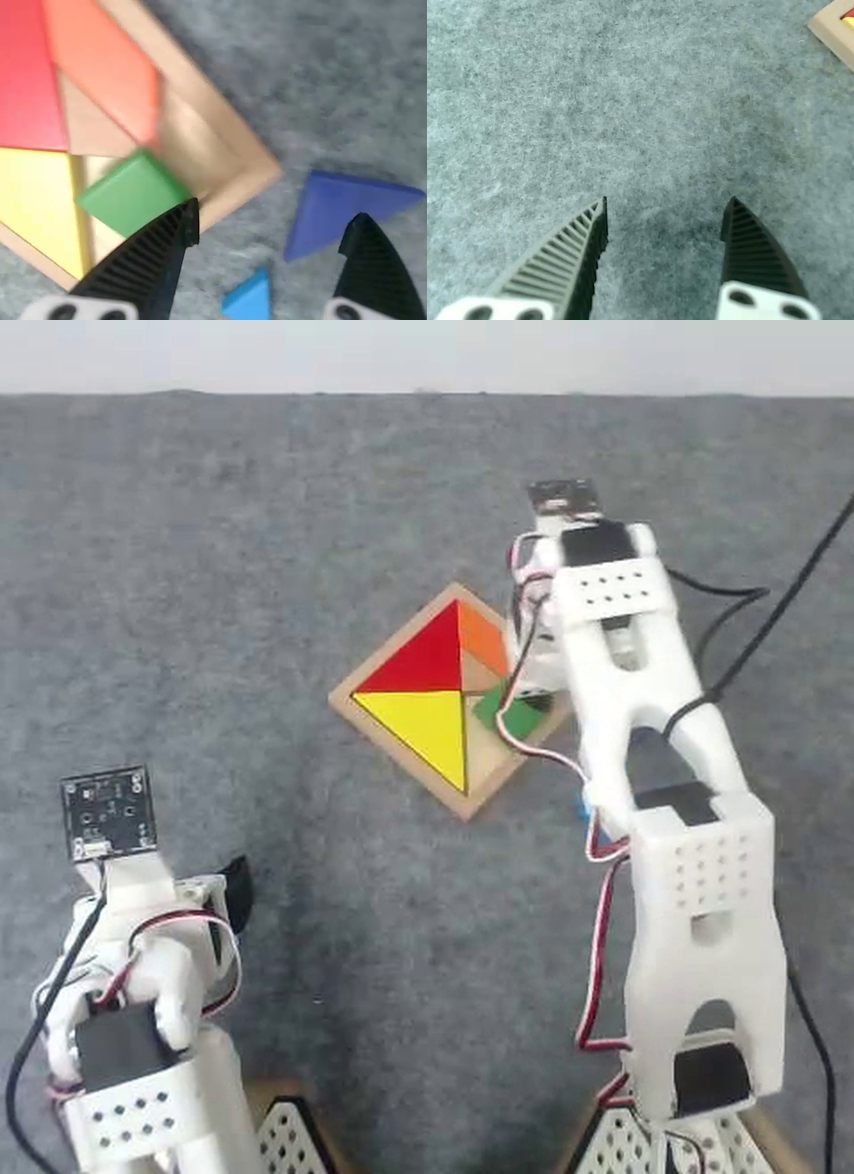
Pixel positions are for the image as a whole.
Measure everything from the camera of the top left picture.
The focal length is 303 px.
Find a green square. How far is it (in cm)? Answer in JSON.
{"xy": [133, 194], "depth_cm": 12.1}
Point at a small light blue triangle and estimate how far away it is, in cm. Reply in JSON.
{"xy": [251, 296], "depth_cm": 14.9}
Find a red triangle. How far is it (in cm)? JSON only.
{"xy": [26, 73], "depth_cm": 10.6}
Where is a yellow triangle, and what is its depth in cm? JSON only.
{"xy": [34, 199], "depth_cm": 13.2}
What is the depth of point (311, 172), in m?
0.126
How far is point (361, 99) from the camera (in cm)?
11.4
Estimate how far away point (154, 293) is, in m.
0.081
